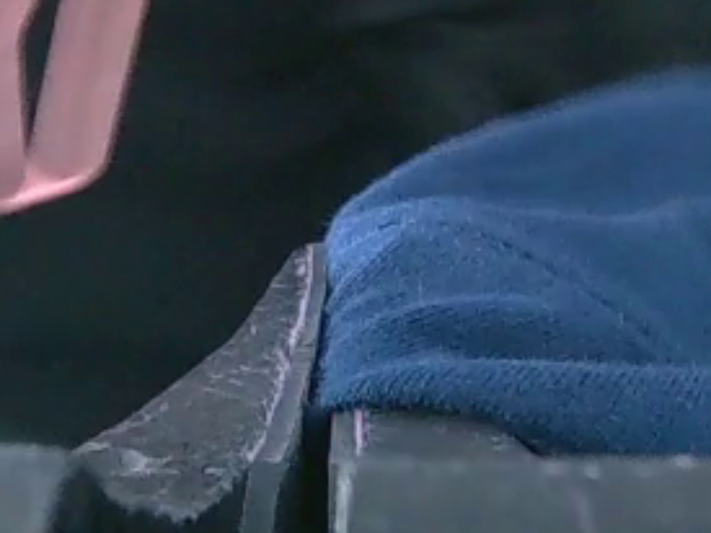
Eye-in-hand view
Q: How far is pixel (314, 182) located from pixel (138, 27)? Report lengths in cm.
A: 13.7 cm
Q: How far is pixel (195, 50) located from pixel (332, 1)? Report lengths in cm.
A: 10.8 cm
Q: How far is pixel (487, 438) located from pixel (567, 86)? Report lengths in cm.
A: 49.4 cm
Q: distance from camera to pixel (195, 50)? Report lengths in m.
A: 0.545 m
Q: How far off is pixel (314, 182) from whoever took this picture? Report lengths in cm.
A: 59.4 cm
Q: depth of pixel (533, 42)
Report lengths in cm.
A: 54.0 cm
